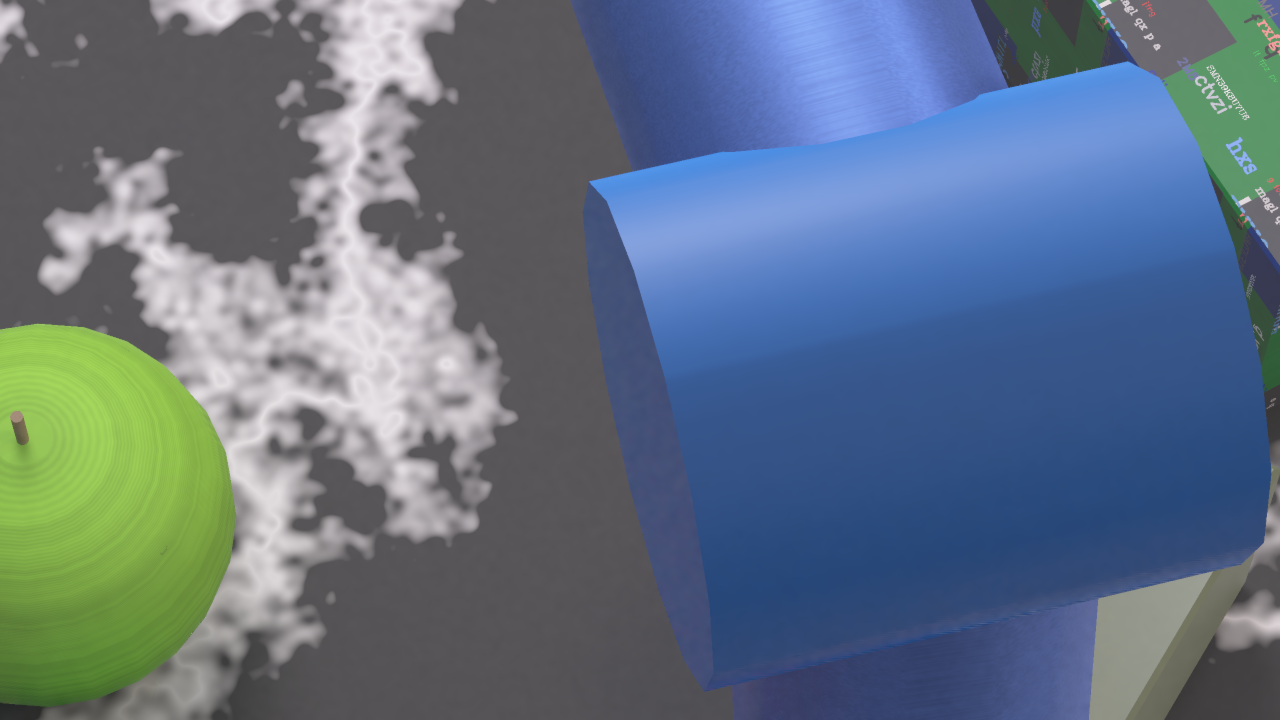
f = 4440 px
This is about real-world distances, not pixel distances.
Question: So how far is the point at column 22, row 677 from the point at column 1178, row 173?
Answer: 43.8 cm

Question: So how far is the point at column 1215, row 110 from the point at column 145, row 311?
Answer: 23.4 cm

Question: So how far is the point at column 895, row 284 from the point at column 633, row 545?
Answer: 45.9 cm

